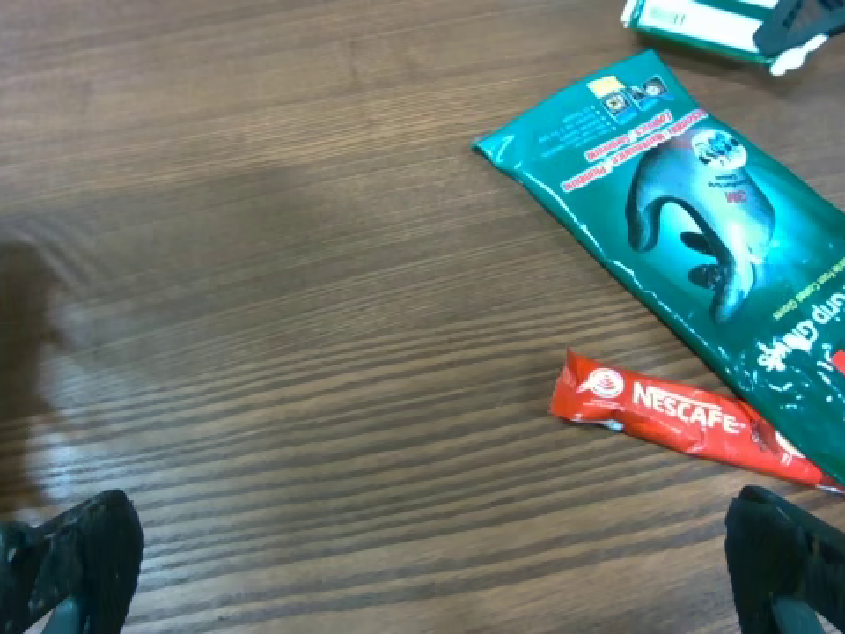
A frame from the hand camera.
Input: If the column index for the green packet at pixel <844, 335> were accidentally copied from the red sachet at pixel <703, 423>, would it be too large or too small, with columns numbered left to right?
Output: too small
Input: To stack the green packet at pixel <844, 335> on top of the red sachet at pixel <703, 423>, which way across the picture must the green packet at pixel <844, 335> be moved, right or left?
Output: left
